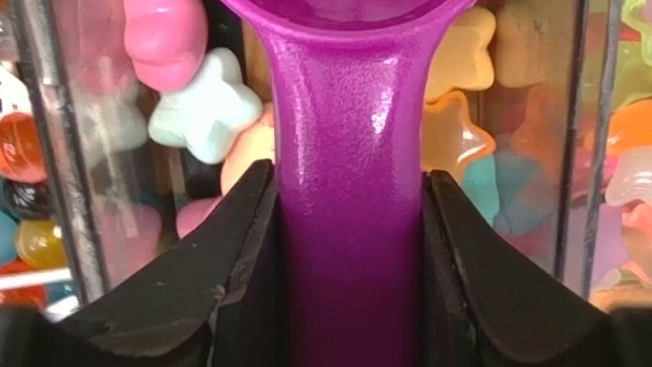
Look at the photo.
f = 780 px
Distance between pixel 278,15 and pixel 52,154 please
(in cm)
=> About 4.3 cm
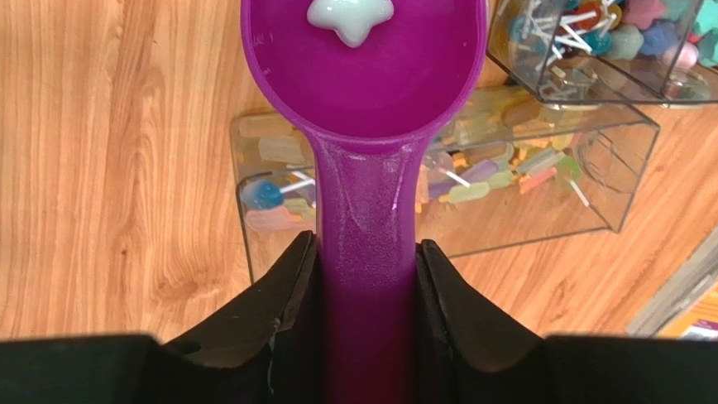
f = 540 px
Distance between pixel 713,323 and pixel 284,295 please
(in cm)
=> About 59.5 cm
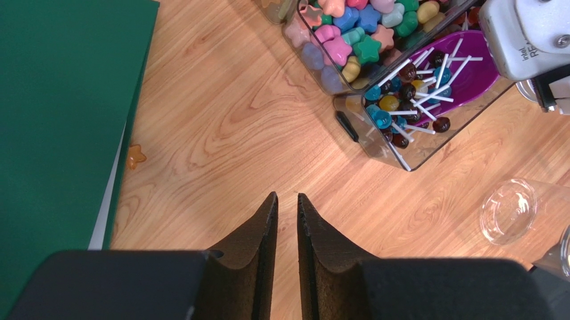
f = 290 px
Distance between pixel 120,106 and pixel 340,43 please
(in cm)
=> About 17.9 cm
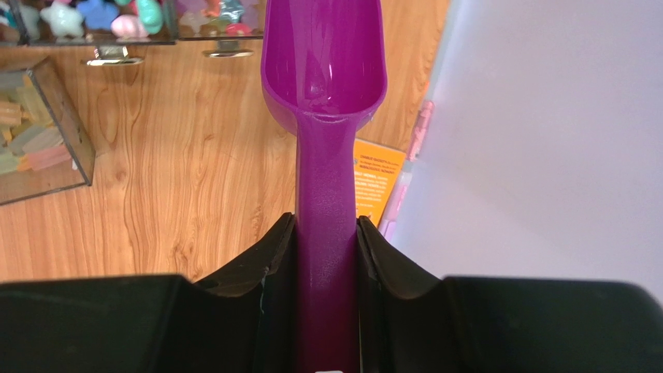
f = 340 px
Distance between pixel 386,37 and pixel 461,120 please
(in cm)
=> About 14.0 cm
